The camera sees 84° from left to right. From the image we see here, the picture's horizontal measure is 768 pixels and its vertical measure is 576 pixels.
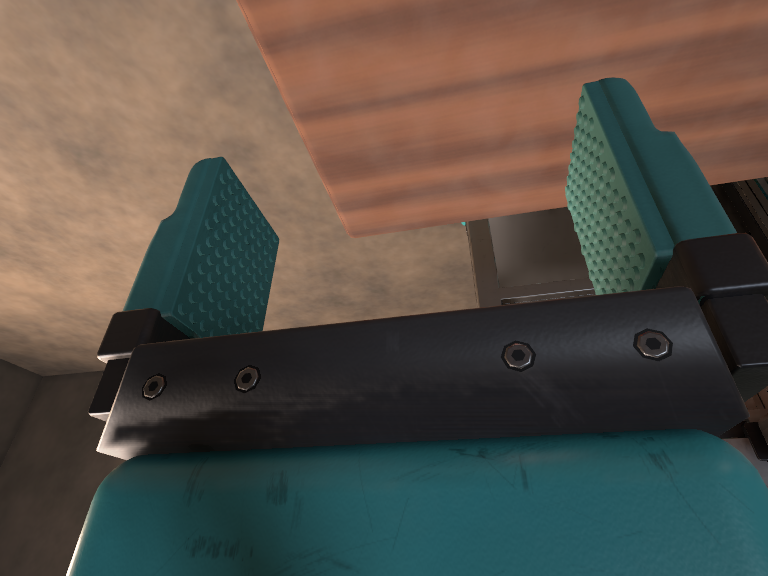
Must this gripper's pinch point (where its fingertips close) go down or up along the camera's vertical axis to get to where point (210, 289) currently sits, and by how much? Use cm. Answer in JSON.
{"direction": "down", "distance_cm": 3.4}

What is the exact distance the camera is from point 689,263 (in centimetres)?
7.0

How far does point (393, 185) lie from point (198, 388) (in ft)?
1.169

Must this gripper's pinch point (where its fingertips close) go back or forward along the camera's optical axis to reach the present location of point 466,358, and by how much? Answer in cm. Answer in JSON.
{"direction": "back", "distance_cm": 6.3}

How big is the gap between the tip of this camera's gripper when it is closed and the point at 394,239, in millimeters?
1475

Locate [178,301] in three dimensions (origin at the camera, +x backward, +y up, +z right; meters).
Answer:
(-0.095, -0.003, -0.046)

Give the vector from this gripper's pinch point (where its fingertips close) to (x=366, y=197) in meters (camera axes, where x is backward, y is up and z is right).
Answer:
(-0.294, 0.056, -0.022)

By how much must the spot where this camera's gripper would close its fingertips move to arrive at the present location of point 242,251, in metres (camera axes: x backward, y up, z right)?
(0.002, -0.023, -0.047)

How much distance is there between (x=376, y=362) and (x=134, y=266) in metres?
1.973

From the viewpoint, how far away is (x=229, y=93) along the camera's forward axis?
1.108 meters

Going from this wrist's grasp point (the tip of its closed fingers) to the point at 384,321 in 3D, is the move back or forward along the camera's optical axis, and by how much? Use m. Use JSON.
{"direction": "back", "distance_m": 0.056}

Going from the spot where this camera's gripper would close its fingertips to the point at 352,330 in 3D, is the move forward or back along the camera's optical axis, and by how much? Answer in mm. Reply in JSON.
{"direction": "back", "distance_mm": 56}

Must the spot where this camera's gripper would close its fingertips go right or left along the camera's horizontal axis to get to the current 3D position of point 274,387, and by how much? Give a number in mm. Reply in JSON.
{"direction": "left", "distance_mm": 23}

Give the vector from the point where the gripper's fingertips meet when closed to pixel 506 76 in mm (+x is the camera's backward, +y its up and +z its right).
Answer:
(-189, 123, 85)

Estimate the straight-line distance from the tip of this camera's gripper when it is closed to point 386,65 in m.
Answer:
0.223

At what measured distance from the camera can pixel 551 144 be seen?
14.41 inches

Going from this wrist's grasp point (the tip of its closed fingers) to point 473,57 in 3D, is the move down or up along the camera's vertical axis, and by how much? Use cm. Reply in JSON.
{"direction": "up", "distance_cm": 13.1}

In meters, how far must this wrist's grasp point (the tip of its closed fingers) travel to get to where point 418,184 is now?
0.287

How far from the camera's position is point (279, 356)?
72 millimetres

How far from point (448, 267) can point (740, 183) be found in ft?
3.630
